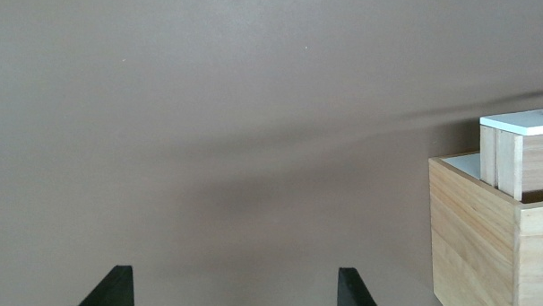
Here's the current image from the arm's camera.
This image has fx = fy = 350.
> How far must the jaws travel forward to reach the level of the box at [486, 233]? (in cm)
It's 27.1 centimeters.
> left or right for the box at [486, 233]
I'm going with right.
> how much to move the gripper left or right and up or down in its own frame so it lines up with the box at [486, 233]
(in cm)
You'd move 30.1 centimeters to the right and 7.8 centimeters down.
